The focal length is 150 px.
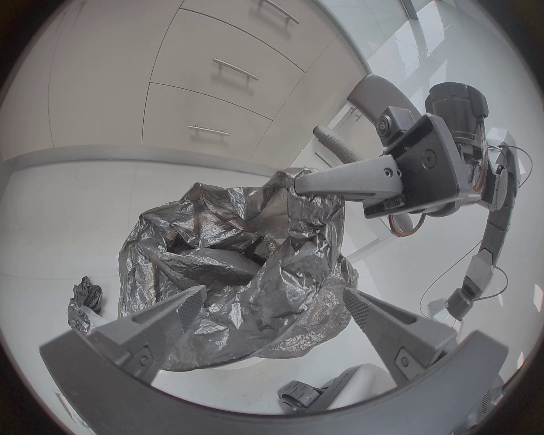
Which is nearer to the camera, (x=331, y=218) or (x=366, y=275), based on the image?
(x=331, y=218)

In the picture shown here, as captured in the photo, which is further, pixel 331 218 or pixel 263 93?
pixel 263 93

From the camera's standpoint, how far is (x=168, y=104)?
12.37 inches

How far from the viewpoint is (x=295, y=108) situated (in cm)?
50.9

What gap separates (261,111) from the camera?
0.474 metres

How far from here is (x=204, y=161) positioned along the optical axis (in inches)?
24.07

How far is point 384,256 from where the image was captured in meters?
0.881

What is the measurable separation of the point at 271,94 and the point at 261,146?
0.775 feet

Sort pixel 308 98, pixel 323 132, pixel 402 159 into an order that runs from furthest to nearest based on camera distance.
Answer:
1. pixel 308 98
2. pixel 323 132
3. pixel 402 159

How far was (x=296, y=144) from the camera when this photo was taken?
0.694m

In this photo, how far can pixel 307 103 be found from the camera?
0.500 m

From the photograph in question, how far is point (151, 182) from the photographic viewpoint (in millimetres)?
443

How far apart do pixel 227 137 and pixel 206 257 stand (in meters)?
0.515

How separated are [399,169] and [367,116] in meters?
0.627

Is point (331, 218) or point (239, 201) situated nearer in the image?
point (331, 218)

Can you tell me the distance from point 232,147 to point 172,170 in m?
0.274

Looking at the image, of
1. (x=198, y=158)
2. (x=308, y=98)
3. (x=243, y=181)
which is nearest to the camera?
(x=308, y=98)

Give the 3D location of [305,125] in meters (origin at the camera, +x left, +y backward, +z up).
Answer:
(-0.155, -0.603, 0.428)

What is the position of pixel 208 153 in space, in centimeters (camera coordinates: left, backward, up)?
(26.0, -54.2, 26.2)

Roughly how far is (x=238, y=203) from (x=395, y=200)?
0.166 m

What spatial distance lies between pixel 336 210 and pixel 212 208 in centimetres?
16.9

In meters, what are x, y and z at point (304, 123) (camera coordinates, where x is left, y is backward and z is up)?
(-0.150, -0.595, 0.430)

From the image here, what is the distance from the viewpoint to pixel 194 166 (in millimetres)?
612
